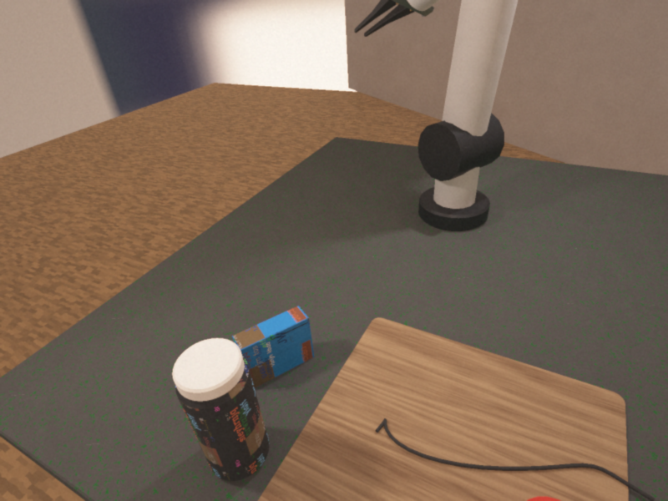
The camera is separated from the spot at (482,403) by 46.4 centimetres.
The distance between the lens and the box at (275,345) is 48.9 centimetres.
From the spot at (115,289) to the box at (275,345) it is 188.7 centimetres.
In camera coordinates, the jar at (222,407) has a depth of 34.4 centimetres.
